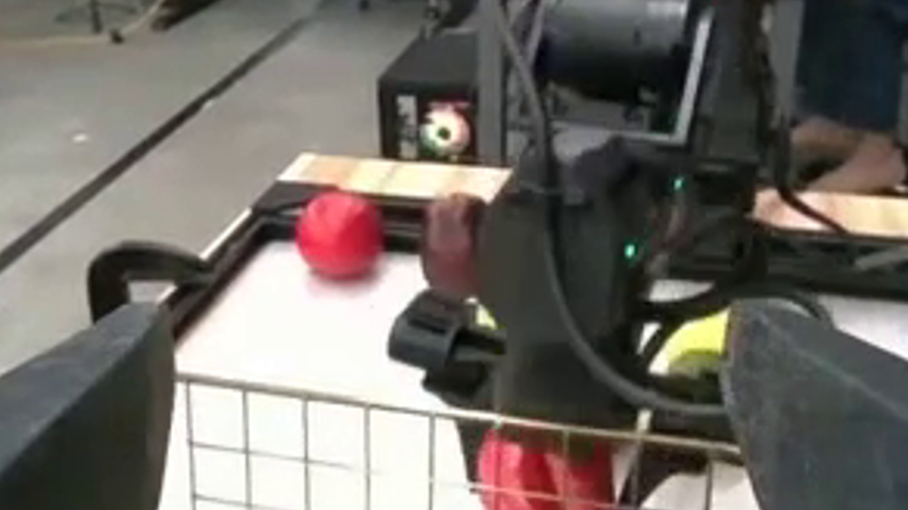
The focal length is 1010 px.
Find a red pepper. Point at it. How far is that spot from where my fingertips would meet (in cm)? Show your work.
Where the fingertips would meet: pixel (448, 353), depth ≈ 11.0 cm
Red pepper: pixel (548, 489), depth ≈ 48.7 cm
Forward = object depth - fingertip depth = 48.7 - 11.0 = 37.7 cm
Right of the fingertips ≈ 8.4 cm
Down from the fingertips ≈ 13.2 cm
Straight-line distance = √(forward² + right² + down²) = √(37.7² + 8.4² + 13.2²) = 40.8 cm
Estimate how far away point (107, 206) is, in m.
2.868
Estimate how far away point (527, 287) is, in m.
0.413
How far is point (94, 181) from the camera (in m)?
3.037
